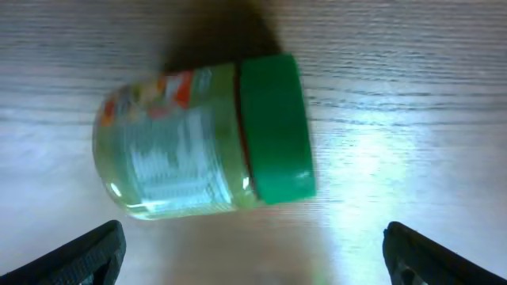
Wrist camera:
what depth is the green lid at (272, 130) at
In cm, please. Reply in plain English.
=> Along the camera's viewing axis, the green lid at (272, 130) is 9 cm out.
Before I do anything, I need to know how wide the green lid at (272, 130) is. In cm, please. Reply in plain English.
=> The real width of the green lid at (272, 130) is roughly 2 cm.
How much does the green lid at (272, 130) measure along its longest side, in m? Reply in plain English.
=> The real-world length of the green lid at (272, 130) comes to approximately 0.06 m.
